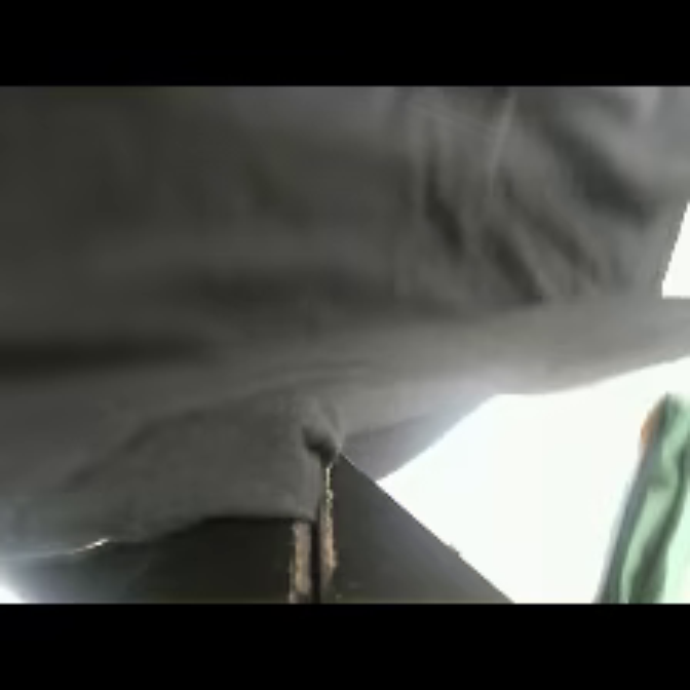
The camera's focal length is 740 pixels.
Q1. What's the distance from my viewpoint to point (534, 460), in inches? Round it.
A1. 21 in

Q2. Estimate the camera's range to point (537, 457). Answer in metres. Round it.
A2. 0.54 m

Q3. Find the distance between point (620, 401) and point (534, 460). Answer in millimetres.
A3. 153 mm

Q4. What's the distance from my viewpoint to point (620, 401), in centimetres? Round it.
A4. 64 cm

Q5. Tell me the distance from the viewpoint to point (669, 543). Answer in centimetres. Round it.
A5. 75 cm

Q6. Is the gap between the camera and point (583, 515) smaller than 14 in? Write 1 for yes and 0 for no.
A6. 0

